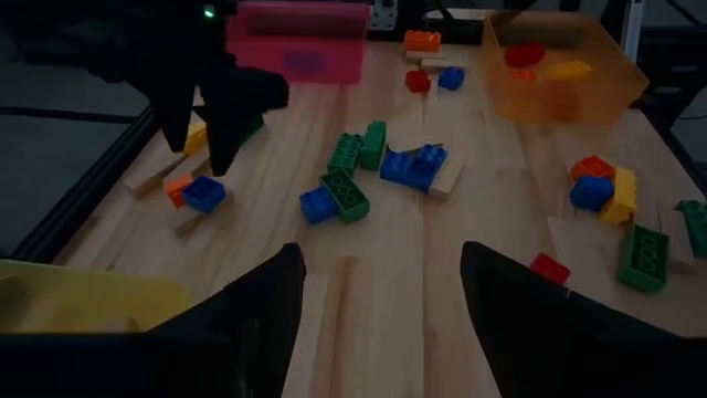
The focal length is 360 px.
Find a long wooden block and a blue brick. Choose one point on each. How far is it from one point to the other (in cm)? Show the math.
Long wooden block: pixel (144, 180), depth: about 43.4 cm
Blue brick: pixel (592, 189), depth: about 39.6 cm
Difference across the image: about 52.2 cm
Depth difference = 43.4 - 39.6 = 3.8 cm
Total distance = sqrt(difference across the image^2 + depth difference^2) = sqrt(52.2^2 + 3.8^2) = 52.3 cm
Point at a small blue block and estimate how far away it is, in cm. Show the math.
Location: (204, 192)
Edges: (192, 183), (216, 204)
Size in the image = sqrt((216 - 192)^2 + (204 - 183)^2) = 32 px
Actual size: about 3.6 cm
Distance from the camera = focal length * actual size / size in the image = 360 * 3.6 / 32 = 40.5 cm
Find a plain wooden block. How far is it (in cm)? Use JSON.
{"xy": [445, 180], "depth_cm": 42.5}
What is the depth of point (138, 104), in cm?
207.6
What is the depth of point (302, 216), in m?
0.41
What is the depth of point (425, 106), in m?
0.56
